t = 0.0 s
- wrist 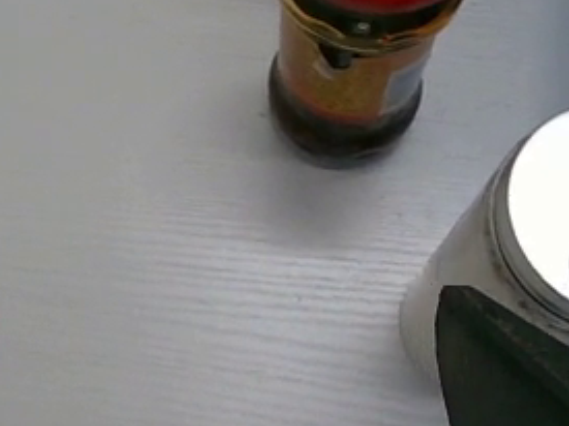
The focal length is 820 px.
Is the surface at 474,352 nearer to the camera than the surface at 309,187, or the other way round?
surface at 474,352
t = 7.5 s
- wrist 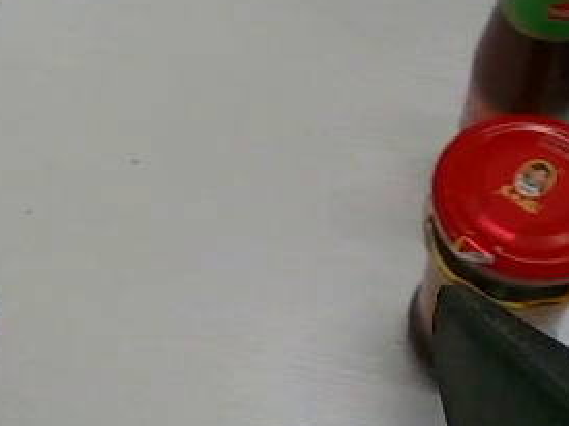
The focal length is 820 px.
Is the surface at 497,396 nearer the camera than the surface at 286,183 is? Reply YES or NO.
YES
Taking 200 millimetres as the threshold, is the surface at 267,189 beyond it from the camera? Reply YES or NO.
YES
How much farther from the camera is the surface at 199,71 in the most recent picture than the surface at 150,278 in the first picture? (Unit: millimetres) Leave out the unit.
147
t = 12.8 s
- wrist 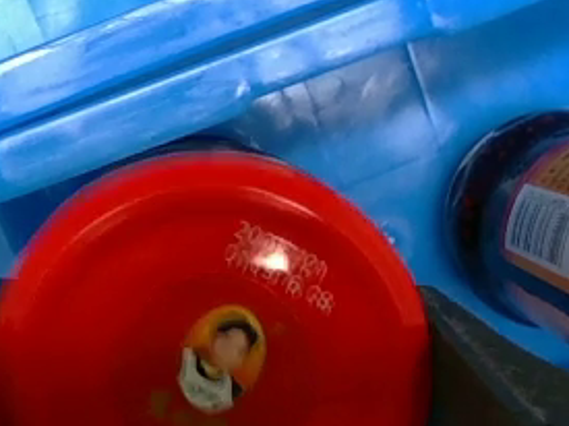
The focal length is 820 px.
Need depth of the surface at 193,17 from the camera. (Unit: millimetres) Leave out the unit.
134
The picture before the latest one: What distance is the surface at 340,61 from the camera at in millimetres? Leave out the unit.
488
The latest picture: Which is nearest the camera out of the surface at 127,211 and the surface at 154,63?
surface at 127,211
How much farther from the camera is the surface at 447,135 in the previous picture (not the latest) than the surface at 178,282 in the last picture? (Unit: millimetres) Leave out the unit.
339
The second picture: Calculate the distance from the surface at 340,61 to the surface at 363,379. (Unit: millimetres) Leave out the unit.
197
